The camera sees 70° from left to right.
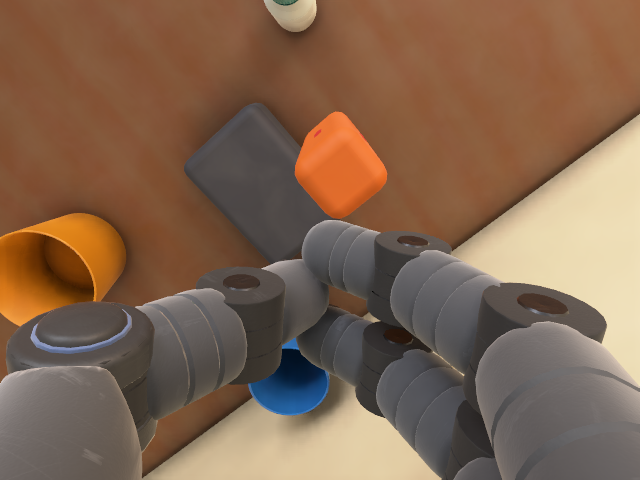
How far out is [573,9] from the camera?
40.2cm

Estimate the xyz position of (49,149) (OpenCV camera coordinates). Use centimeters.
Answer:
(-26.6, -8.9, 44.7)

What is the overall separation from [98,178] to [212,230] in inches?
4.85

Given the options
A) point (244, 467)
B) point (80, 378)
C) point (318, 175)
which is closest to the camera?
point (80, 378)

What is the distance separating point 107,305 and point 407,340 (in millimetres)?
82

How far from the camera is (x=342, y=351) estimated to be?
13.8cm

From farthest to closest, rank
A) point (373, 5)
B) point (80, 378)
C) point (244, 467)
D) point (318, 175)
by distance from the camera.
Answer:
point (244, 467)
point (373, 5)
point (318, 175)
point (80, 378)

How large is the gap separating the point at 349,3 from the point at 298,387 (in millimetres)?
354

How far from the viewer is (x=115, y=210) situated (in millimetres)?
466

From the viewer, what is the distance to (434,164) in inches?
17.62

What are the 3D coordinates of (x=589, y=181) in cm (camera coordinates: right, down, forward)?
(23.9, -5.2, 40.3)

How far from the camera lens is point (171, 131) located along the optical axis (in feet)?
1.443

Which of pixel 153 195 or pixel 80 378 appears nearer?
pixel 80 378

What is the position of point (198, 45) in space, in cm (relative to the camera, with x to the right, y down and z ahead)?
(-11.1, -17.8, 41.5)

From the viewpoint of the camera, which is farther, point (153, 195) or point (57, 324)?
point (153, 195)

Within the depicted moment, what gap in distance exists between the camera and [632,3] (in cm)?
40.0

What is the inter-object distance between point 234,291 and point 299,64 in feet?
1.141

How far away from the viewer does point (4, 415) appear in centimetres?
6.8

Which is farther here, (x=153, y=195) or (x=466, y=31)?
(x=153, y=195)

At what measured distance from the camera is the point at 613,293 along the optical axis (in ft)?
0.946

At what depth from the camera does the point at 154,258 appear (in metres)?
0.483

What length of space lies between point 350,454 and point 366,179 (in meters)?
0.236

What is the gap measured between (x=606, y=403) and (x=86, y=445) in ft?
0.242
